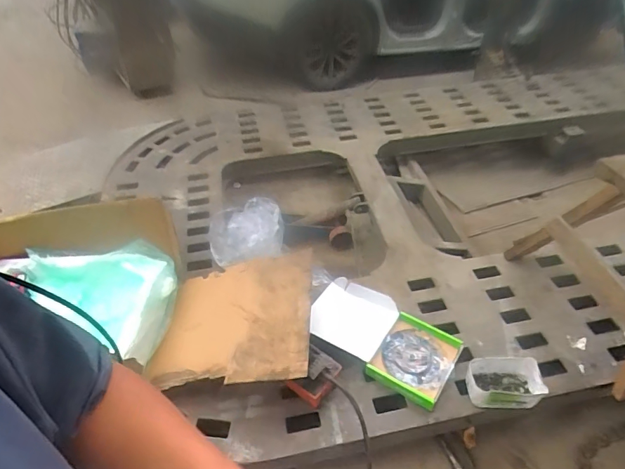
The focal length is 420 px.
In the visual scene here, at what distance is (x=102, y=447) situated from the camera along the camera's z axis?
1.237 ft

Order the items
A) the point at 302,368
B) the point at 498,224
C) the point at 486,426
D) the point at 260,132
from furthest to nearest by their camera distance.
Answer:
the point at 260,132
the point at 498,224
the point at 486,426
the point at 302,368

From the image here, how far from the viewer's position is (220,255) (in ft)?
5.61

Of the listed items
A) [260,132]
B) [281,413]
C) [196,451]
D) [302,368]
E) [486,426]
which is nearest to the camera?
[196,451]

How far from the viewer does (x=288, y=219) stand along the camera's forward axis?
214.1 centimetres

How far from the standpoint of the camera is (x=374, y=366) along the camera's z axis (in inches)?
53.28

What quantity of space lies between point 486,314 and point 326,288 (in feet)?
1.95

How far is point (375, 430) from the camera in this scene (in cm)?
127.8

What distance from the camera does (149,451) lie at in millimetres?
377

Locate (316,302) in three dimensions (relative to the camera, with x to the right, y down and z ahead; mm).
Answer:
(15, 256, 1587)

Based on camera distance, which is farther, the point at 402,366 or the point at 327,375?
the point at 402,366

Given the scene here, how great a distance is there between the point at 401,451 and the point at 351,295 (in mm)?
540

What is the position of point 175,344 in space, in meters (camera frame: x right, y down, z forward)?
(-0.510, 0.409, 1.560)

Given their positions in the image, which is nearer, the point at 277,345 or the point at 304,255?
the point at 277,345

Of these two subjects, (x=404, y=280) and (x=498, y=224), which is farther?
(x=498, y=224)

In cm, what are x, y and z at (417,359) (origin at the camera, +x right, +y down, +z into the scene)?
(34.7, 41.5, 138.8)

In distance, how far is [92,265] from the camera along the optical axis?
1.59m

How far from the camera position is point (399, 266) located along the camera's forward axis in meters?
1.75

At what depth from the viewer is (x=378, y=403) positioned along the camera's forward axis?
4.384ft

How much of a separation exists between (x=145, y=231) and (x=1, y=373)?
1.56 m

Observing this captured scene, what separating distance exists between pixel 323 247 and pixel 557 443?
1199 millimetres

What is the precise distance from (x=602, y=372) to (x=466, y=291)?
483 mm

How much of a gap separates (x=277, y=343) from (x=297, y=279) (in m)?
0.24
